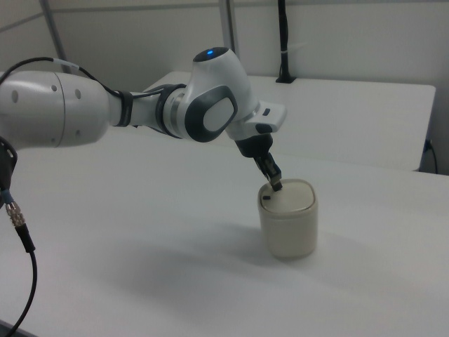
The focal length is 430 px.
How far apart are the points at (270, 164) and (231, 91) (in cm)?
19.0
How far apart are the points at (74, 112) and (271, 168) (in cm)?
43.2
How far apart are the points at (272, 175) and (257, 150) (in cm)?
6.0
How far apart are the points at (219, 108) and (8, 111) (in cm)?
33.9
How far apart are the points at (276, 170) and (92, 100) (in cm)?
41.4
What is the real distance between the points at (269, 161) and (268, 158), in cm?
0.6
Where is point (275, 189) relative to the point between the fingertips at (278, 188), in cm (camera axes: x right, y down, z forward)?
-0.8, 0.3, -1.0
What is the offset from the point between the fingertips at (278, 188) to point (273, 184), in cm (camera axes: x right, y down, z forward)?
-1.3, -0.9, -2.7
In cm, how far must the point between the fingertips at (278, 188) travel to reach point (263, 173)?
7.6
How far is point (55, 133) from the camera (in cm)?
59.1
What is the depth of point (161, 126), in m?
0.814
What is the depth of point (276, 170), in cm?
88.0
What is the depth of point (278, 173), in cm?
88.2
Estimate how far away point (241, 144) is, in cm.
86.8
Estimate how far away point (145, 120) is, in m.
0.812
